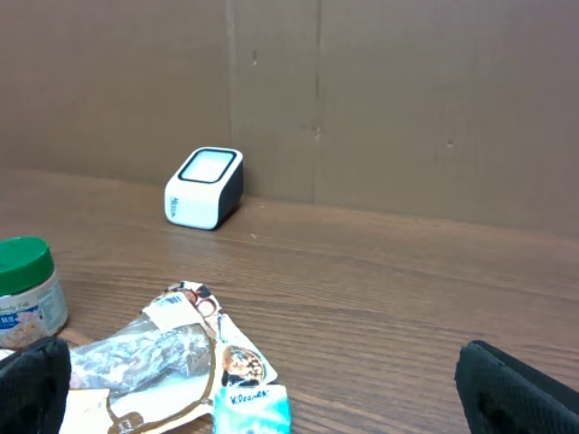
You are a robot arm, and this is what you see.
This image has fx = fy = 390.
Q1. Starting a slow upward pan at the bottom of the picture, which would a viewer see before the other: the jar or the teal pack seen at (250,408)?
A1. the teal pack

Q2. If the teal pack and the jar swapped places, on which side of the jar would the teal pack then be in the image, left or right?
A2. left

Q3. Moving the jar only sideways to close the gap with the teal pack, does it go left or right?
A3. right

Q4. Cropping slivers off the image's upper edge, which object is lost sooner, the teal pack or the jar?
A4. the jar

